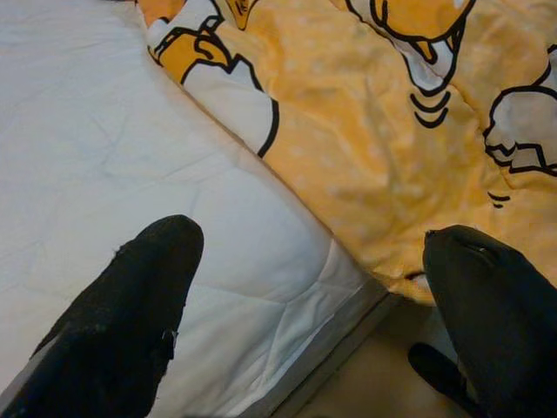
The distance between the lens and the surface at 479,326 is 0.074 meters.
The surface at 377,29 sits 0.358 meters from the camera.
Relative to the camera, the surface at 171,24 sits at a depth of 0.379 meters.
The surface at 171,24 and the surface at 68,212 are 0.224 meters apart.
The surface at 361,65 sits 0.337 meters from the camera.
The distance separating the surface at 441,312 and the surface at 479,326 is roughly 0.016 meters.
